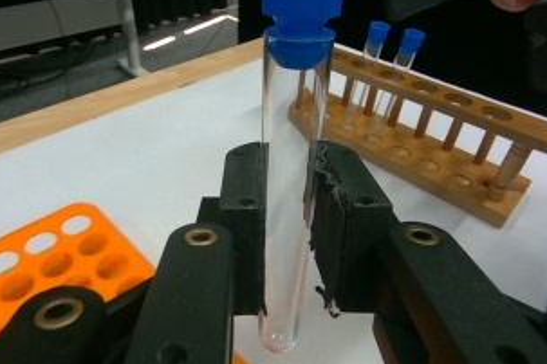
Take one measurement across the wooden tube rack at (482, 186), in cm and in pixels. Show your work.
True size ~ 9.0 cm
Edges: (414, 183), (450, 87)
Apparent size = sqrt((450 - 414)**2 + (183 - 87)**2) = 103 px
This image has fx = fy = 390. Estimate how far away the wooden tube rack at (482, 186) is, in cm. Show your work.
Depth = focal length * true size / apparent size = 390 * 9.0 / 103 = 34.1 cm
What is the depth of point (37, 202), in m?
0.329
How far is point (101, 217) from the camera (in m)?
0.255
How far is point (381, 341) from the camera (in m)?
0.075
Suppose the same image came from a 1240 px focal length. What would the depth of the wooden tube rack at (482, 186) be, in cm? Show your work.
Depth = focal length * true size / apparent size = 1240 * 9.0 / 103 = 108.3 cm
